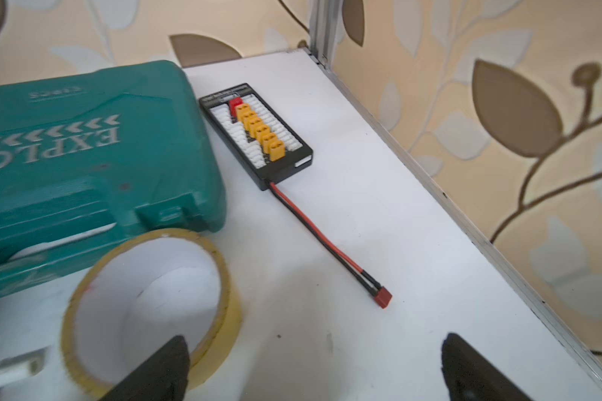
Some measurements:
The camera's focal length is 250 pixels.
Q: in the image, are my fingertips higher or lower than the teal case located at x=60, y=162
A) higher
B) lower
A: B)
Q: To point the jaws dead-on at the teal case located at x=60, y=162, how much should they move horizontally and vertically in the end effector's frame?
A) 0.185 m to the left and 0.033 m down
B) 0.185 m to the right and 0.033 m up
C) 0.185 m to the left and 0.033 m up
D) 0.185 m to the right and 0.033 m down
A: C)
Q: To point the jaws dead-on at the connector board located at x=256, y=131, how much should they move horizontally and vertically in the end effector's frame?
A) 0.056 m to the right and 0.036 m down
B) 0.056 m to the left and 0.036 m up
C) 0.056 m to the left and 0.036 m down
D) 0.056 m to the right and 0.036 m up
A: B)
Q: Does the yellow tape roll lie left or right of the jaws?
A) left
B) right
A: A)
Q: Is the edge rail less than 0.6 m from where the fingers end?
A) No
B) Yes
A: B)
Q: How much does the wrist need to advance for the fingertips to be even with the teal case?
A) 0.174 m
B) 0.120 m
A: B)
